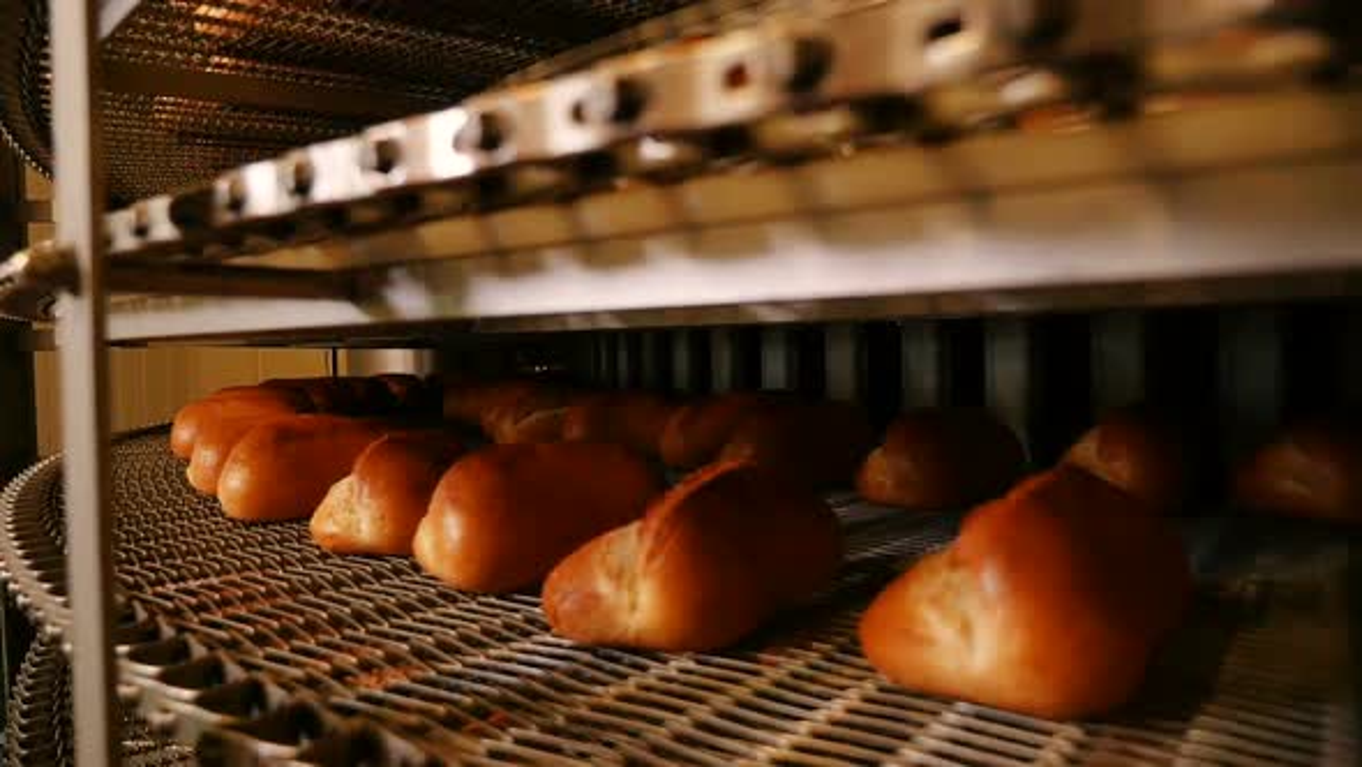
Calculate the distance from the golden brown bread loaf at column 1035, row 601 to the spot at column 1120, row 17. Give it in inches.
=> ~10.1 inches
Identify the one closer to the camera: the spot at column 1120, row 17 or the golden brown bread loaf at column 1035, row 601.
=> The spot at column 1120, row 17
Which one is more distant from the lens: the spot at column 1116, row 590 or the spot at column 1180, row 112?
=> The spot at column 1116, row 590
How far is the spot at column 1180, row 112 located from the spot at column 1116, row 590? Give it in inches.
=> ~8.6 inches
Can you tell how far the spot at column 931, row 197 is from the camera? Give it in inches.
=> ~20.7 inches
